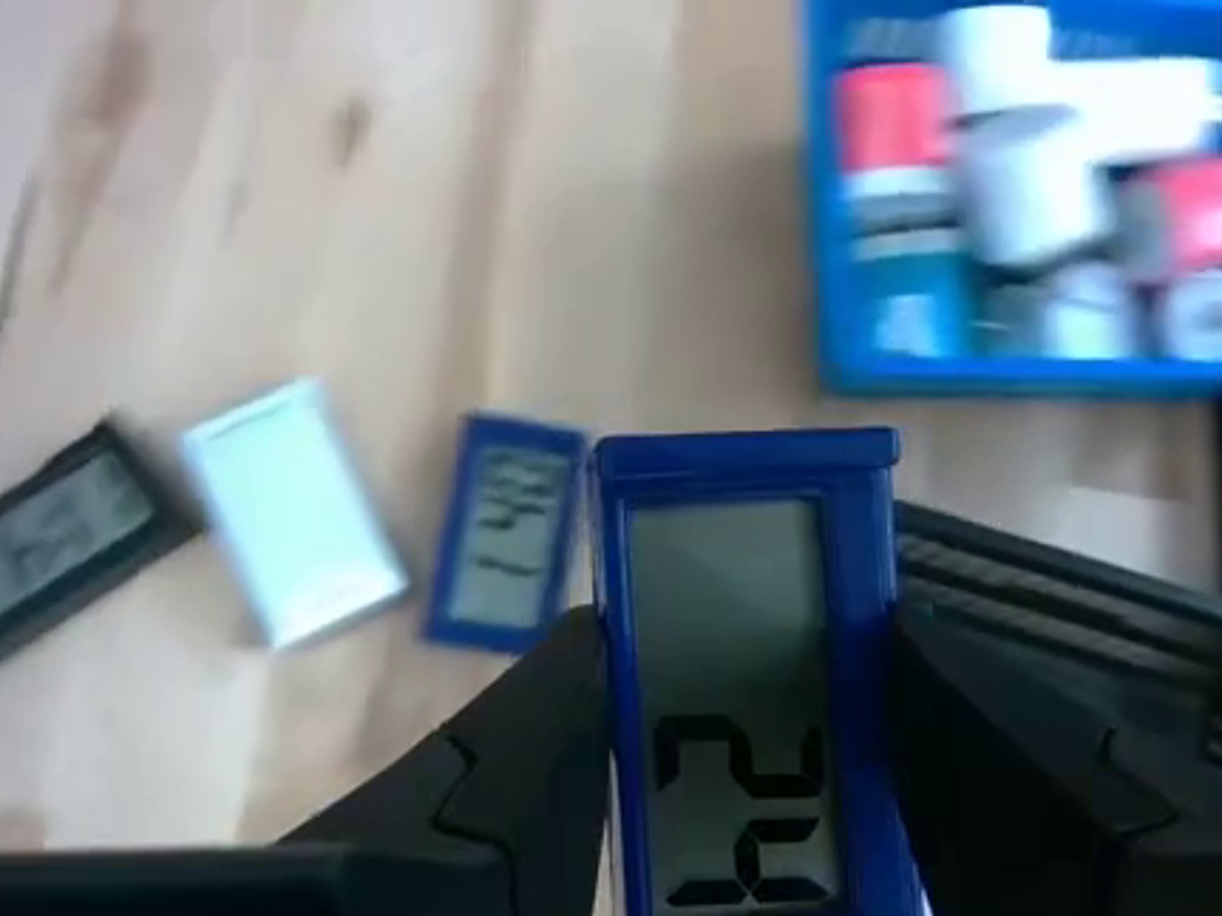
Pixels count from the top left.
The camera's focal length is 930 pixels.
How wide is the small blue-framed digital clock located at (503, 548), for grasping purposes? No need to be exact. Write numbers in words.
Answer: Three centimetres.
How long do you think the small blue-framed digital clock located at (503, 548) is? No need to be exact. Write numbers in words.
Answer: Six centimetres.
